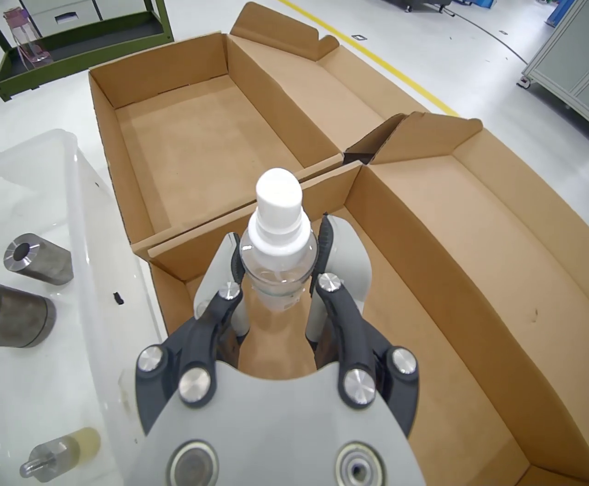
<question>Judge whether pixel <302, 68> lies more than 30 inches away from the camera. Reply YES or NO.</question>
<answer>NO</answer>
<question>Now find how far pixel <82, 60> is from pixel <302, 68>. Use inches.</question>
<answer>Somewhere around 36.3 inches.</answer>
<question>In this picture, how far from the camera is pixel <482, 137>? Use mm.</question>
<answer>Approximately 295 millimeters.</answer>
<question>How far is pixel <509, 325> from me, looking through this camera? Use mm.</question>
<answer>Its depth is about 152 millimeters.</answer>
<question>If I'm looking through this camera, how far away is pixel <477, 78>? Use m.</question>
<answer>It's roughly 1.600 meters from the lens.</answer>
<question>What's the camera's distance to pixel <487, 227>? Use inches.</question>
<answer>8.6 inches or so.</answer>
